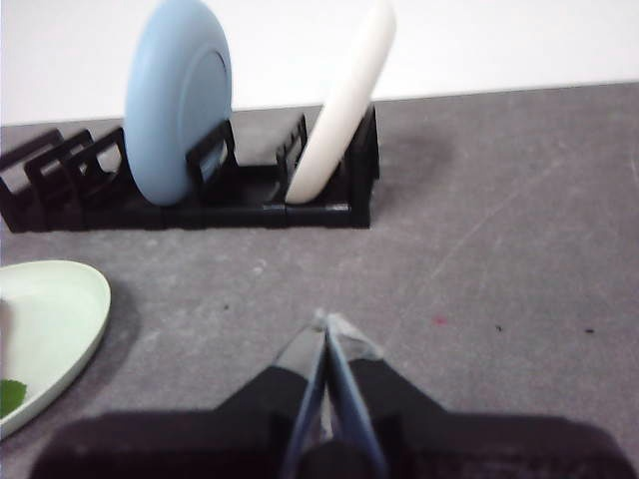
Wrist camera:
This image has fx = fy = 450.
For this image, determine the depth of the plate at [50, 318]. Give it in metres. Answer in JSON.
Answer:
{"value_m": 0.361}
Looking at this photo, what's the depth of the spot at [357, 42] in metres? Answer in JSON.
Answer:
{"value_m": 0.311}
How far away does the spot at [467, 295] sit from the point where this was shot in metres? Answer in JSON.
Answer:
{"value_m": 0.330}
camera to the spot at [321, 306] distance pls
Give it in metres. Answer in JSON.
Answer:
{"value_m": 0.340}
